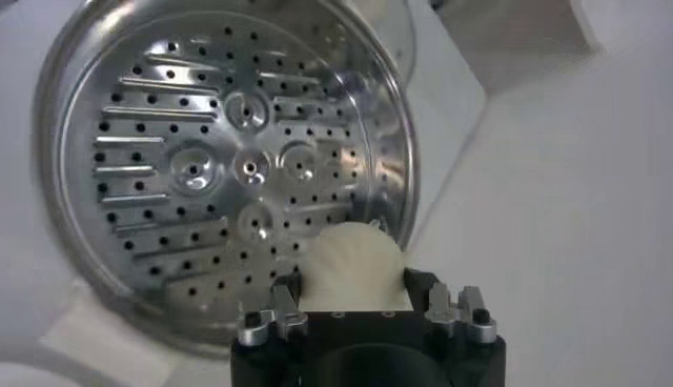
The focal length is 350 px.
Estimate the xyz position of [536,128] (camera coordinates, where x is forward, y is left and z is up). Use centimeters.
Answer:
(64.4, -37.0, 13.3)

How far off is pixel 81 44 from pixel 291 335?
0.728ft

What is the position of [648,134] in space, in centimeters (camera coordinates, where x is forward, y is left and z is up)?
(49.7, -44.9, 9.5)

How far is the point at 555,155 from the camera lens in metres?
0.575

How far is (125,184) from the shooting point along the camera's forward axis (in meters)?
0.268

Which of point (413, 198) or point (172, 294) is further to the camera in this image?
point (413, 198)

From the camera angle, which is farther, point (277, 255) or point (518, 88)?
point (518, 88)

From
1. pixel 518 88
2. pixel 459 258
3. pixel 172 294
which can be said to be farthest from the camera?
pixel 518 88

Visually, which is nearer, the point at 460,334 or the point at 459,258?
the point at 460,334

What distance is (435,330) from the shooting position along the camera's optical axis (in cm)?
15.3

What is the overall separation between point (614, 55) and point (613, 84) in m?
0.089

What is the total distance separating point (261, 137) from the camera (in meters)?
0.331

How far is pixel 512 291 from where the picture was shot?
0.468 meters

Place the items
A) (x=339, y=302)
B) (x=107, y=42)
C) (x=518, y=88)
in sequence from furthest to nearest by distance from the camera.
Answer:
(x=518, y=88) → (x=107, y=42) → (x=339, y=302)

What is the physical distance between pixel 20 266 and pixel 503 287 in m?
0.567

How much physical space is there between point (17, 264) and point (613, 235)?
2.216ft

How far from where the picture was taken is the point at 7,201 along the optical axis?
33.9 cm

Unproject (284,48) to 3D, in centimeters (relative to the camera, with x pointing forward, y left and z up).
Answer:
(34.9, 5.5, 15.2)

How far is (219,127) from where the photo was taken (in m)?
0.310

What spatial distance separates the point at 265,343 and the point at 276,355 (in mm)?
10

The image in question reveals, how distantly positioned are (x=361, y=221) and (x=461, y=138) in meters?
0.451

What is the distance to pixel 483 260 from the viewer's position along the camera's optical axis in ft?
1.741

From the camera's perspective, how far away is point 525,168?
599 millimetres
